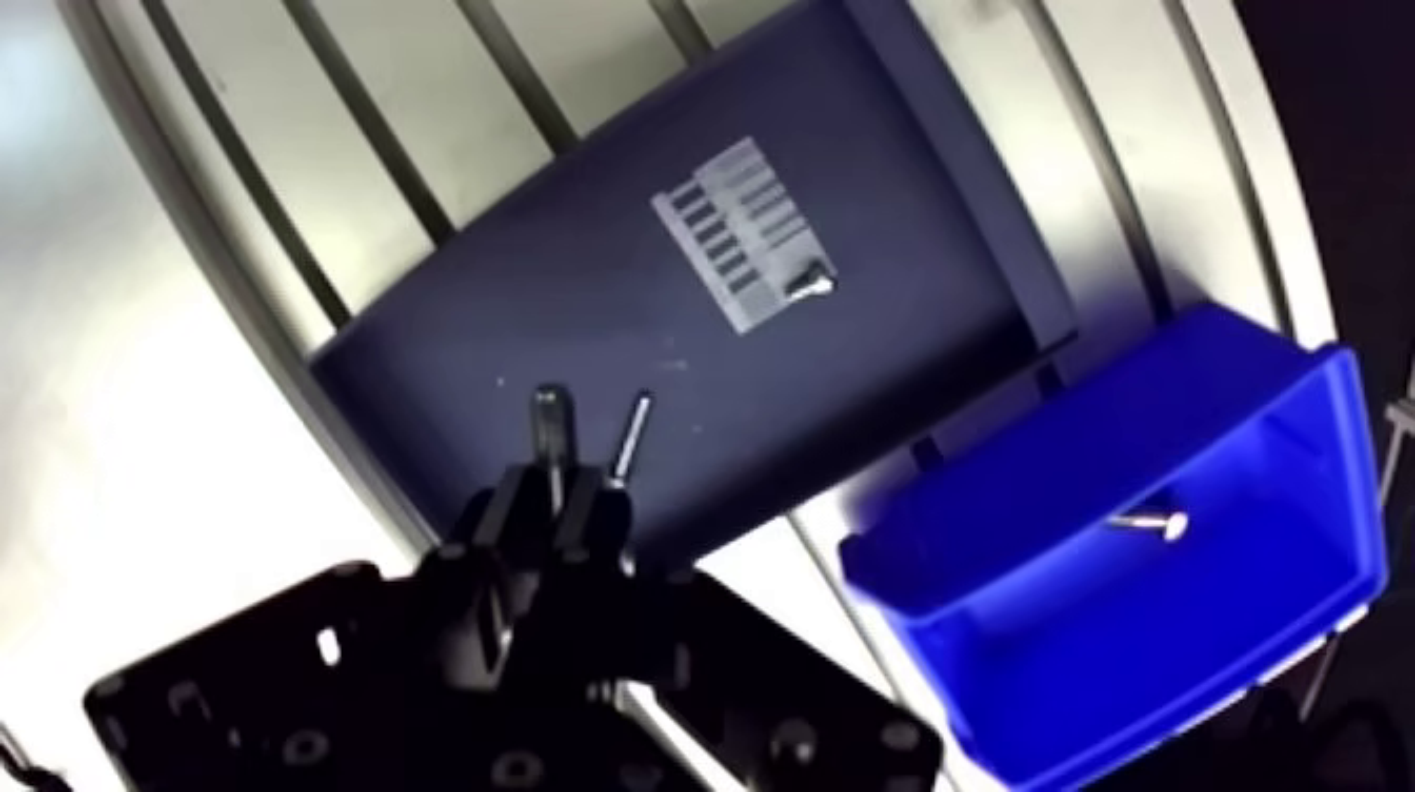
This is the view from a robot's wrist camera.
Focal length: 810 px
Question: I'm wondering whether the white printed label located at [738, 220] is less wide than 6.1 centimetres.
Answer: yes

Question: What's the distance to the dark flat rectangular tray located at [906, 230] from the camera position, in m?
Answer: approximately 0.237 metres

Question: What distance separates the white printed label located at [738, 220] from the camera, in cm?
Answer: approximately 23.8 centimetres

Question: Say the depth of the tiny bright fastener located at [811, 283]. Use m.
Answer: approximately 0.237 metres

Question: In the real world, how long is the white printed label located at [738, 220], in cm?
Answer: approximately 5.0 centimetres

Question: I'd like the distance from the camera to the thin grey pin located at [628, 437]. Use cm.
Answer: approximately 26.1 centimetres

